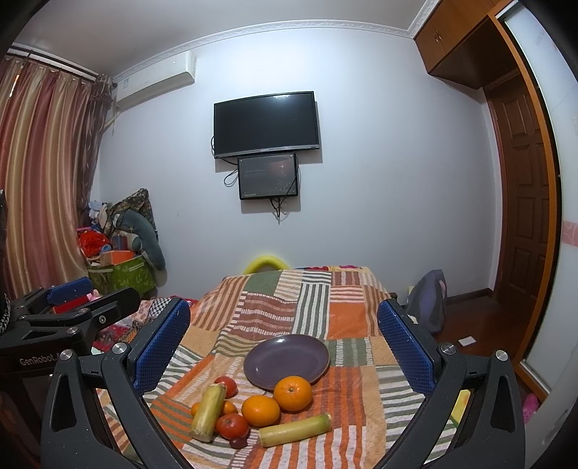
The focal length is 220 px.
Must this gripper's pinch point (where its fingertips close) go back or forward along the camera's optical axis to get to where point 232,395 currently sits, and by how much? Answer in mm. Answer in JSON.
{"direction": "forward", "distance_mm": 216}

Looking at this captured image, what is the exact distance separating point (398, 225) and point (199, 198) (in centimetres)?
146.1

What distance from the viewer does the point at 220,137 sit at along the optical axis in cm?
139.4

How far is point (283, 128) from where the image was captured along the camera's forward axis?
1.354m

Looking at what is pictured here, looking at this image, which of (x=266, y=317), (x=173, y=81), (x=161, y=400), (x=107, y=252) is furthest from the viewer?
(x=173, y=81)

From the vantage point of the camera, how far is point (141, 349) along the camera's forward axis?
69 mm

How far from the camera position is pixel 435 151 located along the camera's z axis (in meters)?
1.330

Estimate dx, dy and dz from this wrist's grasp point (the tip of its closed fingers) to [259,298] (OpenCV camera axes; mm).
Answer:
(-76, 159, 589)

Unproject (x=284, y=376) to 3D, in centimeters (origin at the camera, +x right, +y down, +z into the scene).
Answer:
(0.5, 28.8, 40.5)

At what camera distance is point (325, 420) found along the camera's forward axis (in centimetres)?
24.9

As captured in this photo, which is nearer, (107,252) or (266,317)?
(266,317)

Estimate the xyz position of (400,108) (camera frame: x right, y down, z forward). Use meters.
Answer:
(0.897, -0.995, 1.303)

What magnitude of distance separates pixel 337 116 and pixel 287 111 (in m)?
0.359

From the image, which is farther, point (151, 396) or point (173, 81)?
point (173, 81)

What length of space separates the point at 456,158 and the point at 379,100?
0.782 m

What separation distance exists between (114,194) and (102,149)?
54.4 cm

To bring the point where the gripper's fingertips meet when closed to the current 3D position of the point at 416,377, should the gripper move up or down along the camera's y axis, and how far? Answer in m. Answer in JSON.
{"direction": "down", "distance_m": 0.022}

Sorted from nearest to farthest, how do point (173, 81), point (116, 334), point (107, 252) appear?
point (116, 334) → point (107, 252) → point (173, 81)

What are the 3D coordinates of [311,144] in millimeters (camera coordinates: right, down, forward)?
(191, -622, 1360)

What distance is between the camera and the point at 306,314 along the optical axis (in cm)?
66.1

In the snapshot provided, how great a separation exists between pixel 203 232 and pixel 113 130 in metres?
1.480

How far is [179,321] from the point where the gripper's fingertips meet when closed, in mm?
61

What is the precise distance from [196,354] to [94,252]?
144.5cm

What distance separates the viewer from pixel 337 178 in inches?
56.84

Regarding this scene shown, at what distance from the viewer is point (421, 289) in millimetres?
1329

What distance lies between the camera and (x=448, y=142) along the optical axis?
1300 millimetres
